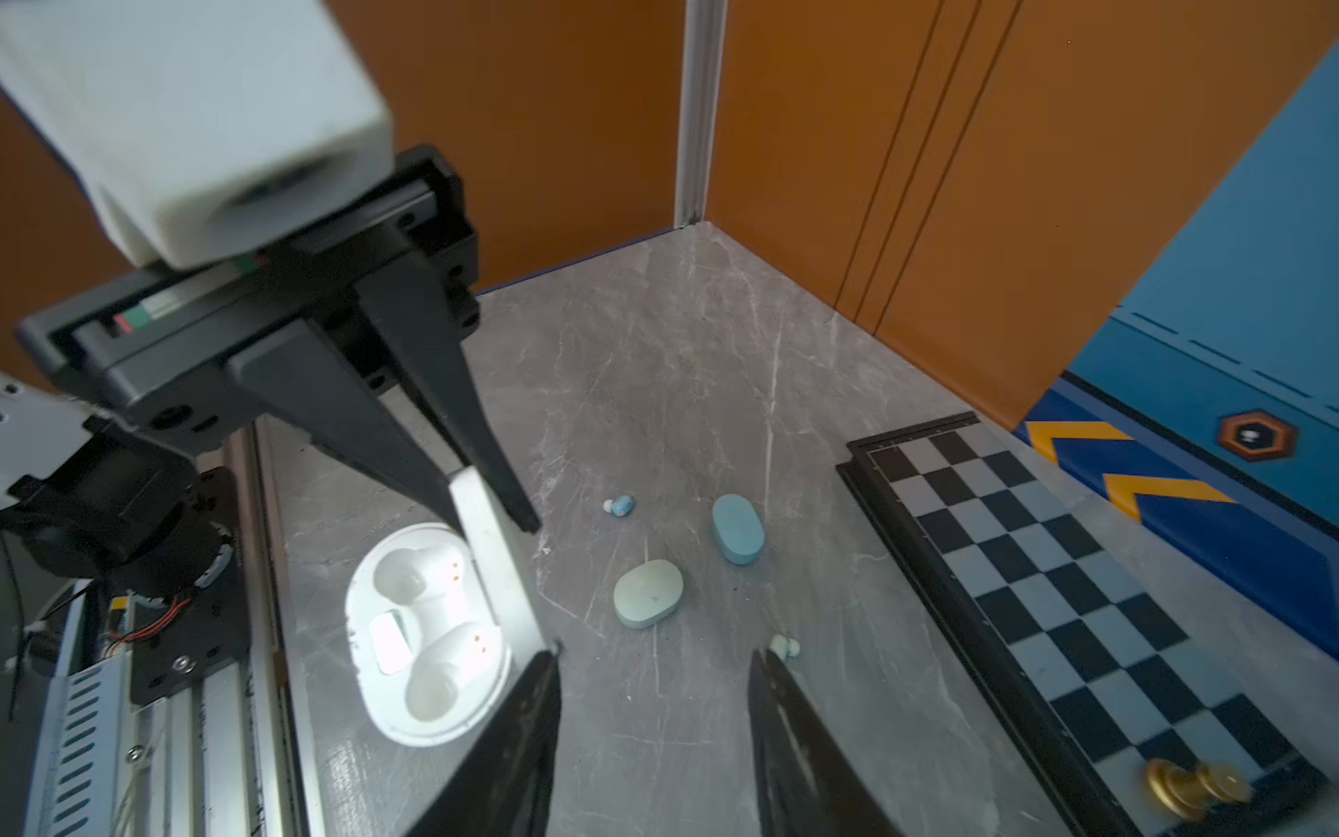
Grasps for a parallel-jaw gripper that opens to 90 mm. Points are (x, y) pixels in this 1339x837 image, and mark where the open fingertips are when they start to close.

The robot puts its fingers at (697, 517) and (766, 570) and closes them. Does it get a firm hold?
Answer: Yes

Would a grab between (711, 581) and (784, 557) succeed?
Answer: No

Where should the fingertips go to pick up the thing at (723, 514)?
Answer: [[711, 502], [757, 574]]

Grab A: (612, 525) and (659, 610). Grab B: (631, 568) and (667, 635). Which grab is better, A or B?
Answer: B

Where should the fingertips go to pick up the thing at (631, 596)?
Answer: [[624, 556], [674, 651]]

